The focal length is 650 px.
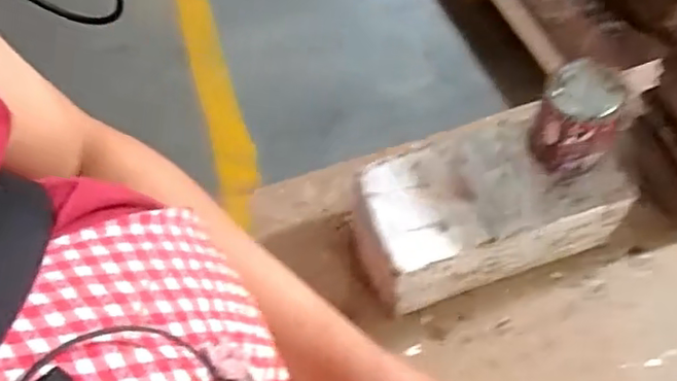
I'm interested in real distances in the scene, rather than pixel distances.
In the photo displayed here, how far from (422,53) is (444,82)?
0.115 metres

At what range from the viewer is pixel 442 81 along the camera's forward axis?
6.364ft

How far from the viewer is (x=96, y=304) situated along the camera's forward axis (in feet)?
0.710

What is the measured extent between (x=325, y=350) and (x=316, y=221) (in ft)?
0.854

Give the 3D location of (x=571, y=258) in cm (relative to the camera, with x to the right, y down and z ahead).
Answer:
(22.5, 6.6, 62.4)

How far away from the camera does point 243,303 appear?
0.275m

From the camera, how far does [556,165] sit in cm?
55.3

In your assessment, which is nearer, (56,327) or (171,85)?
(56,327)

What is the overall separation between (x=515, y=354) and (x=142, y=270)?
427 mm

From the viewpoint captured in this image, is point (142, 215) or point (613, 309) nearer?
point (142, 215)

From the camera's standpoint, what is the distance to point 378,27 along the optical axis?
203.4 cm

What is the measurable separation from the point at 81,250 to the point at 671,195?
1.795 ft

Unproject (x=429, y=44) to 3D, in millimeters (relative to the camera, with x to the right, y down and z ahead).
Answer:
(280, -447, 1984)

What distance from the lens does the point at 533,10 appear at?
1.952m

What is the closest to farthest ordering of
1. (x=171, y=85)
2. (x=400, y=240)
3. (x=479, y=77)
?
(x=400, y=240) → (x=479, y=77) → (x=171, y=85)

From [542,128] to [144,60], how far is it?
1.932 metres

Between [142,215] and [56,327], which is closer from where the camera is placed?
[56,327]

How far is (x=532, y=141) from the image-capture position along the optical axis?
21.64 inches

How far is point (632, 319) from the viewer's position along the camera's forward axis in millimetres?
595

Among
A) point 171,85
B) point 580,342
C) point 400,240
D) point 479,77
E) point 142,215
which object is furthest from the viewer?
point 171,85

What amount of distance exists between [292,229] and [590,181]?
0.283 meters

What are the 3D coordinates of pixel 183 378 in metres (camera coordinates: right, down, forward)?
(-0.052, 0.063, 0.216)

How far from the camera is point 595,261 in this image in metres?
0.622
